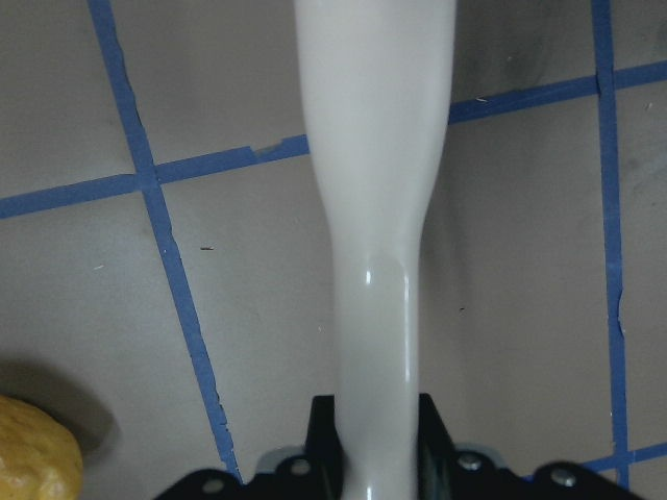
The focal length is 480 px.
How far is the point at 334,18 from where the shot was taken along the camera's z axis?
4.36 inches

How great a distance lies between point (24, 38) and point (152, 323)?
153mm

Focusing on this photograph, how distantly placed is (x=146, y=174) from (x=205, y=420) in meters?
0.14

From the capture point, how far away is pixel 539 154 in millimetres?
261

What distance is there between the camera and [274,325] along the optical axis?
27.2 cm

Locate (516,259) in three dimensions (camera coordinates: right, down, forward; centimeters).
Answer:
(10.1, 0.8, 27.4)

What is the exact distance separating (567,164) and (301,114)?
0.15m

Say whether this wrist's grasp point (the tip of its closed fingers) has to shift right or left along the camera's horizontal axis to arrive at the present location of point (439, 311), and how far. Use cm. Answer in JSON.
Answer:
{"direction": "right", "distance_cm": 4.7}

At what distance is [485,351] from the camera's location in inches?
11.30

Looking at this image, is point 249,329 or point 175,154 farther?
point 249,329

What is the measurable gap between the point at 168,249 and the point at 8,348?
0.10 meters

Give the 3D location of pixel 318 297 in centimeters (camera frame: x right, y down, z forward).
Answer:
(-1.2, 2.8, 27.0)

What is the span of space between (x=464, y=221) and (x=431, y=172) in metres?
0.15

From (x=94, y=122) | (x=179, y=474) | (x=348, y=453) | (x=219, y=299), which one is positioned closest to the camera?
(x=348, y=453)

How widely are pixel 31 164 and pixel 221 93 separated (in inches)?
3.99

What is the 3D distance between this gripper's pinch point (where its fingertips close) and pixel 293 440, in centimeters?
14.8

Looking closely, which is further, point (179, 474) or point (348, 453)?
point (179, 474)

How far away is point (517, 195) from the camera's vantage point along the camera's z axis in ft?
0.87

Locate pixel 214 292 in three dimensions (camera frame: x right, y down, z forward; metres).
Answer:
(-0.069, 0.025, 0.264)

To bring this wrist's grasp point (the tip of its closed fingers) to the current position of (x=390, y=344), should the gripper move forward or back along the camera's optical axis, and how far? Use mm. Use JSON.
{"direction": "back", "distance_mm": 36}

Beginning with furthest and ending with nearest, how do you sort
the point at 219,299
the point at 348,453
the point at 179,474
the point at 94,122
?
the point at 179,474
the point at 219,299
the point at 94,122
the point at 348,453

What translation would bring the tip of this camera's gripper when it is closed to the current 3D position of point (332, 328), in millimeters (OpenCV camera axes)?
(-15, -13, 116)

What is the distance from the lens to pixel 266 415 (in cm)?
28.5

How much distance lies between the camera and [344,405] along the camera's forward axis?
12.7cm

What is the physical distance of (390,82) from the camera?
0.369 feet

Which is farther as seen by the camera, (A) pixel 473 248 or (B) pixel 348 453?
(A) pixel 473 248

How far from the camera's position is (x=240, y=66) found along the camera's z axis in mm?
237
